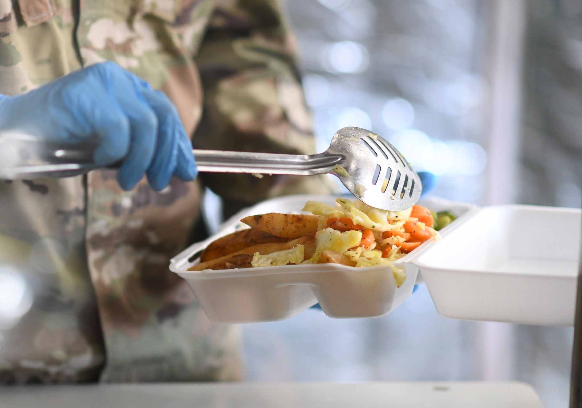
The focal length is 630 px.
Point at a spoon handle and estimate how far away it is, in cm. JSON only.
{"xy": [264, 162], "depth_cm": 50.3}
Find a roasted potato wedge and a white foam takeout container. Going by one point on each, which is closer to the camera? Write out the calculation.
Roasted potato wedge: pixel (250, 251), depth ~ 53.7 cm
White foam takeout container: pixel (300, 279), depth ~ 48.5 cm
Depths: 48.5 < 53.7
Closer: white foam takeout container
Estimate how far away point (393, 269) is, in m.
0.46
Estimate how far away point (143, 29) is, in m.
0.75
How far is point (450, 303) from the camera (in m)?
0.46
